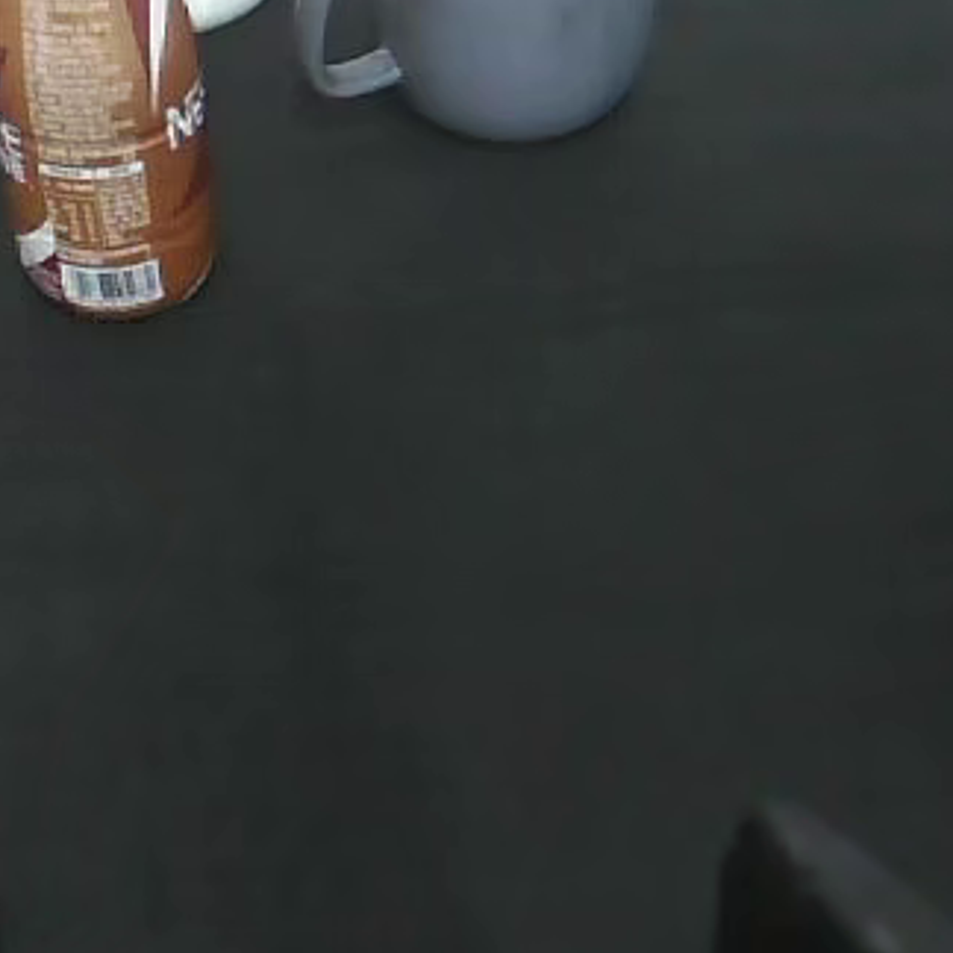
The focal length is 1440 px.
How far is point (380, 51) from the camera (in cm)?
43.2
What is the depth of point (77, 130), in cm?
33.6
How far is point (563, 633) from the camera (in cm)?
32.0
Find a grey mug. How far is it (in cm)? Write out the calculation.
Location: (510, 36)
Opposite edges: (298, 55), (645, 55)
Size in the image = 645 - 298 = 347 px
Real size: about 10.2 cm
Depth = focal length * real size / size in the image = 1440 * 10.2 / 347 = 42.3 cm
